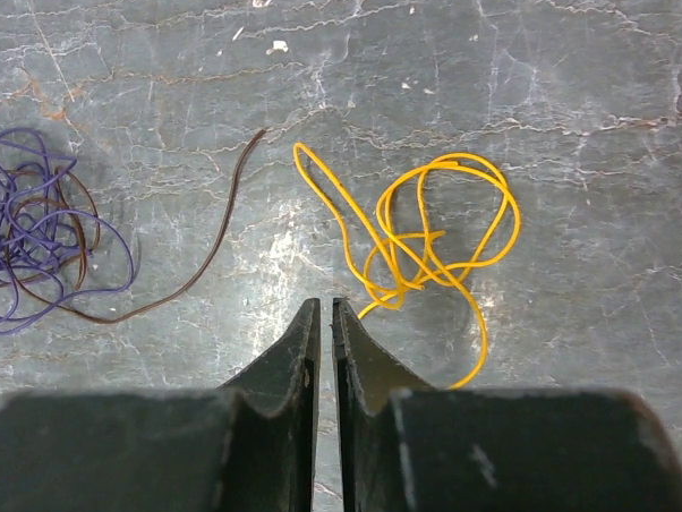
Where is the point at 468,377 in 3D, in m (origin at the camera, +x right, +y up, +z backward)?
(0.058, -0.056, -0.203)

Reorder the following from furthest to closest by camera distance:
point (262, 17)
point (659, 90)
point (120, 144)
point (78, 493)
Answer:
point (120, 144)
point (262, 17)
point (659, 90)
point (78, 493)

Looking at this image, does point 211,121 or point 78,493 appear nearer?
point 78,493

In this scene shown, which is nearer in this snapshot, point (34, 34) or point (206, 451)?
point (206, 451)

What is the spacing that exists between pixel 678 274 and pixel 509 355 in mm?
74

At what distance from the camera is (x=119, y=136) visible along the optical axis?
0.234 m

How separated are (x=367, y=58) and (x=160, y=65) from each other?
0.109 meters

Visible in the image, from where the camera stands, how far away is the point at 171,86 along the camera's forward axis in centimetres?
22.6

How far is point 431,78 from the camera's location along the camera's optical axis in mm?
197

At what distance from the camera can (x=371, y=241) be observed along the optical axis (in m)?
0.209

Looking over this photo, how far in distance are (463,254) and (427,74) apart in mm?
82

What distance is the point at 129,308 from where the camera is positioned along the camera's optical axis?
24.1cm

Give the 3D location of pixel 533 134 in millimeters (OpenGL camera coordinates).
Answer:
(82, 52, -190)

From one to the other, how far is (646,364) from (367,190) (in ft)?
0.459

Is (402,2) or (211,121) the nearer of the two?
(402,2)

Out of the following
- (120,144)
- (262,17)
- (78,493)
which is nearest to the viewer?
(78,493)

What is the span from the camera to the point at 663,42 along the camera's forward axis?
0.581ft

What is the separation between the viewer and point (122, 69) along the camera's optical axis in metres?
0.231

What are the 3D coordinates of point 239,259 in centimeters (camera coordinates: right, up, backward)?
(-5.2, -0.2, -22.4)

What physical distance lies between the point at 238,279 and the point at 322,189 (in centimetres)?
6.3

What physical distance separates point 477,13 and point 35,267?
25.9 centimetres

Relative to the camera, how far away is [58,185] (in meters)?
0.239

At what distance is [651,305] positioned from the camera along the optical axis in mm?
185
